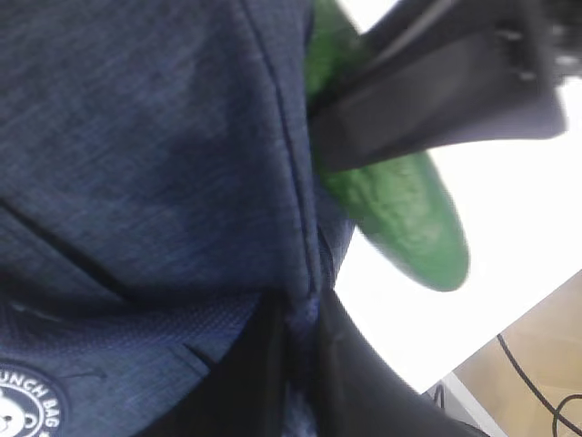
(1) depth from camera for the spot at 553,159
Use millimetres. Answer in JSON.
Solution: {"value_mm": 403}
(2) The spot at 497,289 is how far from the camera? Use millimetres. Answer in JSON.
Solution: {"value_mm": 386}
(3) Depth of the spot at 436,421 from the viewer? Use millimetres. Answer in JSON.
Solution: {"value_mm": 64}
(4) The spot at 260,333 is how far from the camera? Use millimetres. Answer in JSON.
Solution: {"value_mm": 92}
(5) Which one is farther, camera-wise: the spot at 579,261 or the spot at 366,421? Answer in JSON.
Solution: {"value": "spot at 579,261"}
(6) What depth does the camera see the spot at 270,343 at? Use millimetres. Answer in JSON.
Solution: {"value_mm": 88}
